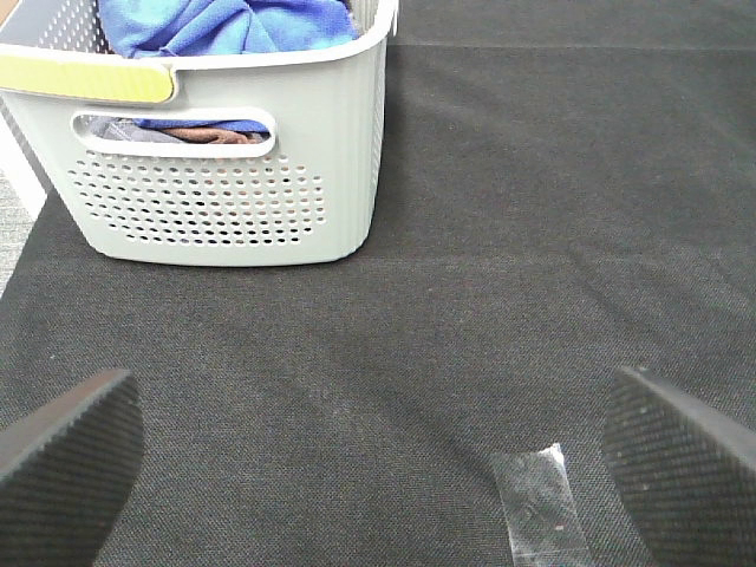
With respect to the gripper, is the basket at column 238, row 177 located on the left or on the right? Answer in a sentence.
For the basket, it's left.

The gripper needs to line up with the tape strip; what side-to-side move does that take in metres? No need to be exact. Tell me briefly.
About 0.10 metres to the right, I think.

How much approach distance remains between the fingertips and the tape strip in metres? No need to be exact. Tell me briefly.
Around 0.18 metres to go.

